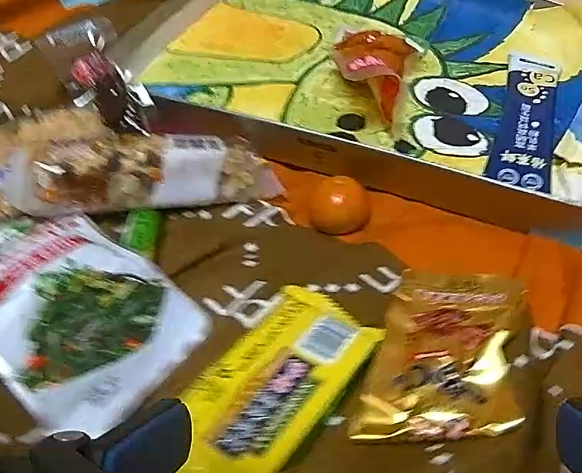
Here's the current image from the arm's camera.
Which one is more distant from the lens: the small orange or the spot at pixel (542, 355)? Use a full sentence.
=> For the small orange versus the spot at pixel (542, 355), the deeper object is the small orange.
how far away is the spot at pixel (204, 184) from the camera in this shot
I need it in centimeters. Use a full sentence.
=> Measured from the camera, the spot at pixel (204, 184) is 29.8 centimeters away.
